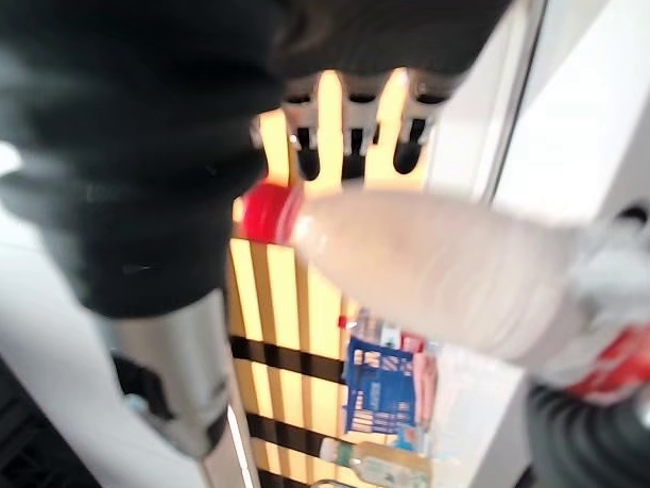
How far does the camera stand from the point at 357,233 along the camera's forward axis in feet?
0.376

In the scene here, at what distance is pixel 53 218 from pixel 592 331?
0.490ft

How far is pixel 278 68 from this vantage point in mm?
73

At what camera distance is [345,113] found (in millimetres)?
147

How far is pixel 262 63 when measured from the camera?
54 mm

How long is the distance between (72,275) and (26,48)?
0.041m

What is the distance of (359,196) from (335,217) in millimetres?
12

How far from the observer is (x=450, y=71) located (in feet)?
0.317

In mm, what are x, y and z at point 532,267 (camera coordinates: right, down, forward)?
(64, 7, 107)

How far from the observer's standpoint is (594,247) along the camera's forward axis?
110 millimetres

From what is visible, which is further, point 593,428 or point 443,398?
point 443,398

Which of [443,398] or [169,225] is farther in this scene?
[443,398]

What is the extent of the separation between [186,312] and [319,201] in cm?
6.7

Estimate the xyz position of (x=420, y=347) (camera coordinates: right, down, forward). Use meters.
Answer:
(0.182, 0.198, 0.644)

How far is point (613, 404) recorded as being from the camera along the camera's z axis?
0.415ft

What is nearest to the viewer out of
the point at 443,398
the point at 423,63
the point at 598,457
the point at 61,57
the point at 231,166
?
the point at 61,57

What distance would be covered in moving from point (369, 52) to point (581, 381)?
0.136 meters

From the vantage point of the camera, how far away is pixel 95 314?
71 mm

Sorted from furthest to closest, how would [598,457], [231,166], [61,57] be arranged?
1. [598,457]
2. [231,166]
3. [61,57]

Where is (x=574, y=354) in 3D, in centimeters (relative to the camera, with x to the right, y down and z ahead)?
(8.6, 3.8, 11.8)

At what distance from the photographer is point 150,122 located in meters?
0.047

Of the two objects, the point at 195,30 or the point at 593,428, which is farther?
the point at 593,428

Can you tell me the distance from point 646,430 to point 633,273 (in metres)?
0.058
